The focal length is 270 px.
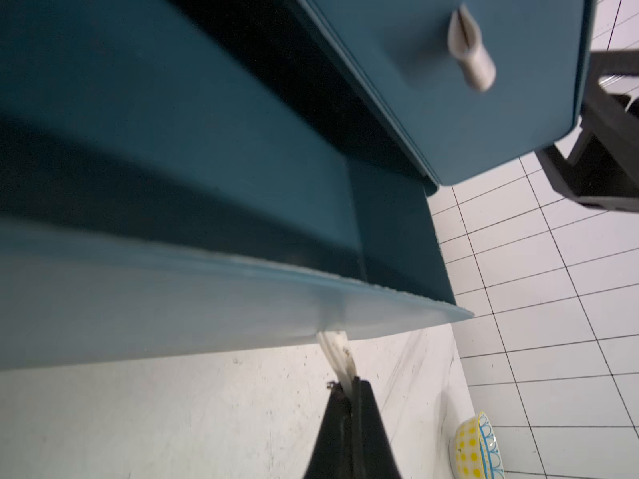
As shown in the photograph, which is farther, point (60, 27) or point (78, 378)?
point (78, 378)

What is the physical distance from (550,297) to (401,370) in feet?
1.380

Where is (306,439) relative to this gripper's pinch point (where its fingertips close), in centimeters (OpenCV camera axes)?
(-1.9, 9.8, 12.0)

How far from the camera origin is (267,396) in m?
0.200

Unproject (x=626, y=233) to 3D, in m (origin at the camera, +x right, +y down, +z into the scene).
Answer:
(0.605, -0.011, 0.475)

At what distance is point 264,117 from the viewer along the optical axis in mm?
151

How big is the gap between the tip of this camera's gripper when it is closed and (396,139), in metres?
0.108

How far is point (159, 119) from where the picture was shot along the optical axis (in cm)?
11.3

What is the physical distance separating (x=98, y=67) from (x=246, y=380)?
0.175 metres

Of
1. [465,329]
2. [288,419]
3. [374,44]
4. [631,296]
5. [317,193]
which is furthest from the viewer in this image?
[465,329]

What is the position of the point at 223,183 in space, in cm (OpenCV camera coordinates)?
(-4.2, -2.4, 12.6)

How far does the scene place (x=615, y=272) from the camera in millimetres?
479

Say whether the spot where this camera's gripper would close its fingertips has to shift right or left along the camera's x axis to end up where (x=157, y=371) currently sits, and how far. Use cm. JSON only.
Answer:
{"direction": "left", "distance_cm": 9.6}

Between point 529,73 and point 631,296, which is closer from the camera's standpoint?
point 529,73

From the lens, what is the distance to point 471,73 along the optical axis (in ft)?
0.264

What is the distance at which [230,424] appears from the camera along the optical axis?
174 mm

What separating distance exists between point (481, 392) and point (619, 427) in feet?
0.765

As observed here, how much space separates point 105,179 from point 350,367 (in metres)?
0.101

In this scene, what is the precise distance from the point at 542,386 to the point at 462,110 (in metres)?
0.677

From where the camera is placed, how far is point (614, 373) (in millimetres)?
462

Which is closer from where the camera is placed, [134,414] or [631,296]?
[134,414]

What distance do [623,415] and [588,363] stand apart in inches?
3.62

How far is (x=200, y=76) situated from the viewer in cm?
13.1

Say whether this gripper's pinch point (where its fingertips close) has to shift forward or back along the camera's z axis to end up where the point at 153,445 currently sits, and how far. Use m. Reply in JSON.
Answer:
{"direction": "forward", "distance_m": 0.049}

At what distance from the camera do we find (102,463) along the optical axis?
0.129 m

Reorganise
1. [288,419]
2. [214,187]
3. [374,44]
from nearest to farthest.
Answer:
[374,44], [214,187], [288,419]

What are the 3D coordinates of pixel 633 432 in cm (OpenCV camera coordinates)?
(57.6, 33.3, 43.9)
